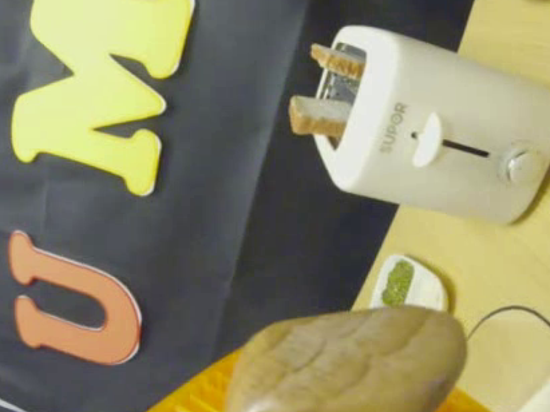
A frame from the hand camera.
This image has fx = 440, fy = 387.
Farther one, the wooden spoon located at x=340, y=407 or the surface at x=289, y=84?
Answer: The surface at x=289, y=84.
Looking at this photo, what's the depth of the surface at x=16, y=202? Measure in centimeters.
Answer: 73.6 centimeters.
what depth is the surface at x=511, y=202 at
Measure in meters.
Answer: 0.307 meters.
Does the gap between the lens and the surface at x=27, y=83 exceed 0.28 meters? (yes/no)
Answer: Yes.
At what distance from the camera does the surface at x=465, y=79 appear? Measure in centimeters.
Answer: 25.9 centimeters.
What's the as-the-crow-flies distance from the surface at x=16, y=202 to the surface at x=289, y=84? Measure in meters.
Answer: 0.576 meters.
